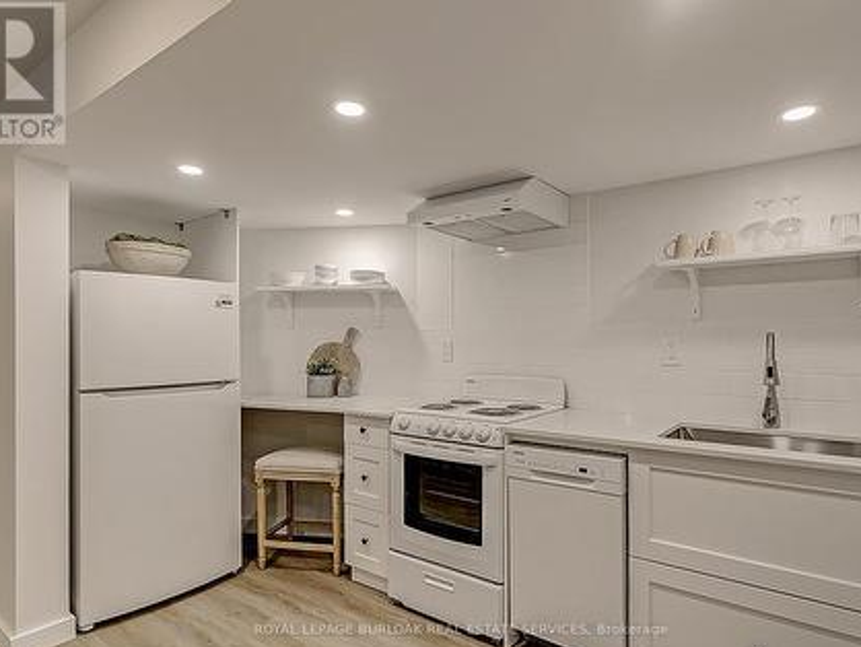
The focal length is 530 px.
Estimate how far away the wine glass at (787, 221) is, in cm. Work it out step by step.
Edges: (787, 195), (787, 248)
Actual span ≈ 21.3 cm
Apparent span = 248 − 195 = 53 px
Distance = focal length × actual span / apparent span = 530 × 21.3 / 53 = 213.0 cm
